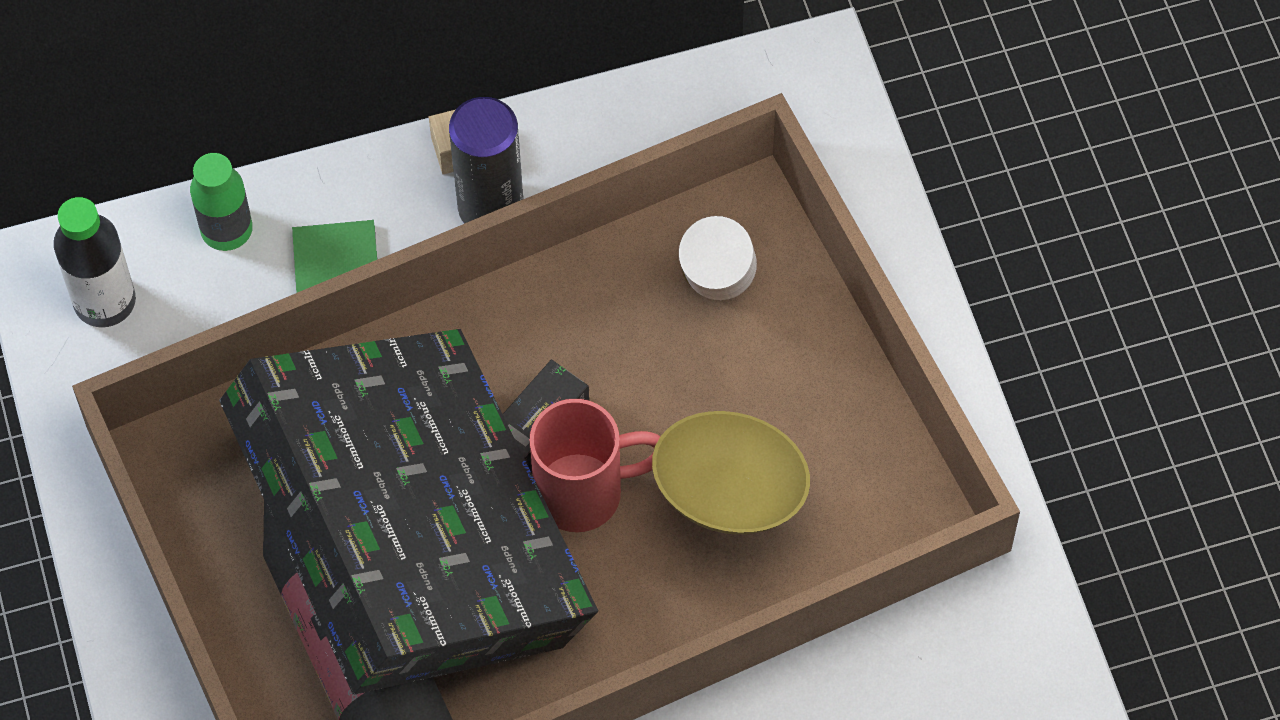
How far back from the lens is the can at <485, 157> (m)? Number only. 2.63
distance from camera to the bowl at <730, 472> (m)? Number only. 2.60
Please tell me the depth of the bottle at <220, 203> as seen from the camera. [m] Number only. 2.68
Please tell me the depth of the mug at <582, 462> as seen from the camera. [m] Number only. 2.65
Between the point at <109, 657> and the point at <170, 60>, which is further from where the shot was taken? point at <170, 60>
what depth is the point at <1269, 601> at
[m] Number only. 3.27
